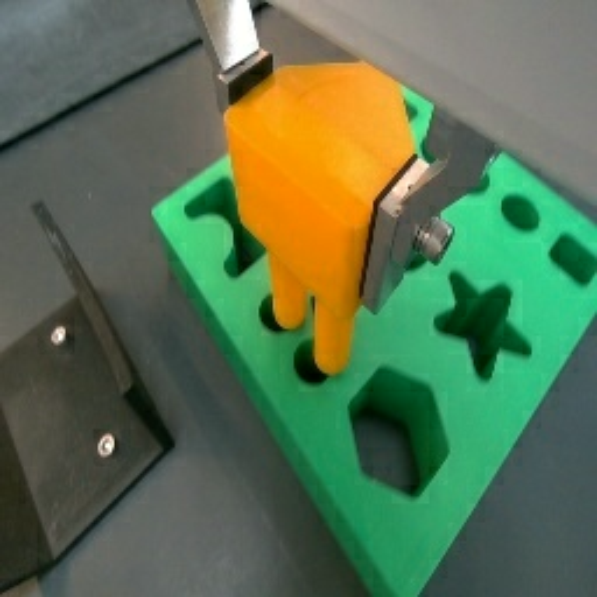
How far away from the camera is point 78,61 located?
0.360 metres

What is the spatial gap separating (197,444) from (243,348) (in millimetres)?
65

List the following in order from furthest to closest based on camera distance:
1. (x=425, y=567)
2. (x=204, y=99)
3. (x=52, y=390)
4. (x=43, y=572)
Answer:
(x=204, y=99), (x=52, y=390), (x=43, y=572), (x=425, y=567)

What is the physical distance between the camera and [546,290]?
0.221 metres

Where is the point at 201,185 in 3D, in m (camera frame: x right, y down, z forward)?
(-0.063, -0.059, 0.254)

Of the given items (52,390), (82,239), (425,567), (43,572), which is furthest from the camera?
(82,239)

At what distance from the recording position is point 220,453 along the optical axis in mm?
228

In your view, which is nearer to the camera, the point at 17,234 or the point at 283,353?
the point at 283,353

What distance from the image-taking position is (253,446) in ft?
0.755

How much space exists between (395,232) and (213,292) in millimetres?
136

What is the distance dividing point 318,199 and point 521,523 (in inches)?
8.05

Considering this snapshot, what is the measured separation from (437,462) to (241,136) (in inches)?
6.36

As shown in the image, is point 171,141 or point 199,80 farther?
point 199,80

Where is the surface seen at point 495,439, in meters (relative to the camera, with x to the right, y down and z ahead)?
(0.104, 0.054, 0.184)

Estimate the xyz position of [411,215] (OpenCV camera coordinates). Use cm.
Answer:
(3.4, -1.8, 10.4)

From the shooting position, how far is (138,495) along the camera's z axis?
217 millimetres

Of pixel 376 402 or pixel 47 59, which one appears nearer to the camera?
pixel 376 402

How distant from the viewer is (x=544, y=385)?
0.642 feet

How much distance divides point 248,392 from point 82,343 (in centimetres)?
12.0

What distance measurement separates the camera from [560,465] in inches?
8.93

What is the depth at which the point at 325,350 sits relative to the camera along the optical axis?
6.83 inches

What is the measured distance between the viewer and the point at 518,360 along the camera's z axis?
0.202 metres

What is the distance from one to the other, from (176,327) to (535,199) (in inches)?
10.37
